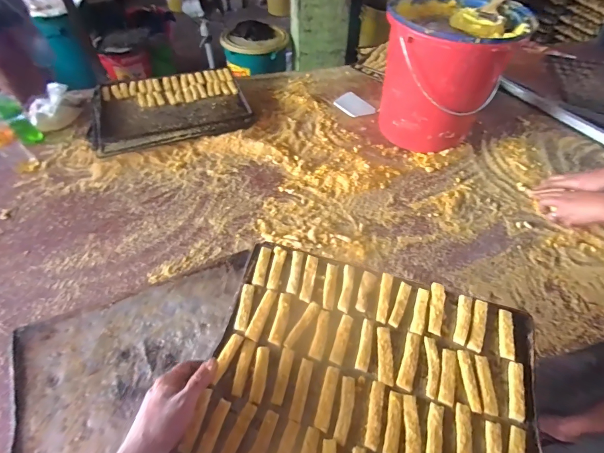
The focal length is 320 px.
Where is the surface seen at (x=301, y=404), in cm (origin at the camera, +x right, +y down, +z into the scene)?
(0.0, 23.2, 41.4)

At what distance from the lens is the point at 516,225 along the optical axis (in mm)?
783

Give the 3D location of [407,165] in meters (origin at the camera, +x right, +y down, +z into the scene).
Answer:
(0.311, -0.178, 0.921)

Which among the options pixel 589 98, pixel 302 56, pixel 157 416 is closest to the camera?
pixel 157 416

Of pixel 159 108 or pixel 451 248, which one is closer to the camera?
pixel 451 248

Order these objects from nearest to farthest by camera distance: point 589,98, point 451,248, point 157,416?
point 157,416 < point 451,248 < point 589,98

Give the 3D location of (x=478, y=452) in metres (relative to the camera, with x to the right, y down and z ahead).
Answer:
(0.217, 0.277, 0.383)

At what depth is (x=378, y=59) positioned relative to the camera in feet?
4.078

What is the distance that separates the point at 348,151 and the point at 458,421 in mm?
737

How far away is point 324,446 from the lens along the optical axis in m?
0.383

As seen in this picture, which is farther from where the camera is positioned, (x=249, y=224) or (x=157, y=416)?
(x=249, y=224)

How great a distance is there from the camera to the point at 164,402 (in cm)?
36.7

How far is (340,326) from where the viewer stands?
1.562ft

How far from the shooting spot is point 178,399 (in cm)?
36.8

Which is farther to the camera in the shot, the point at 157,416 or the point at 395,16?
the point at 395,16

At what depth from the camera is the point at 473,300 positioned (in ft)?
1.583

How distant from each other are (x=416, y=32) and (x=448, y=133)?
0.296 m

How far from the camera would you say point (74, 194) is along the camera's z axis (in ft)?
2.770

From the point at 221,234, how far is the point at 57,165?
54.4 cm

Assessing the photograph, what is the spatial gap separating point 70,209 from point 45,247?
0.371ft

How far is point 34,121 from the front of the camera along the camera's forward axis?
0.994 meters

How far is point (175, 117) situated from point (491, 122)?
1.047 meters

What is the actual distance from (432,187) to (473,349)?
0.516 m
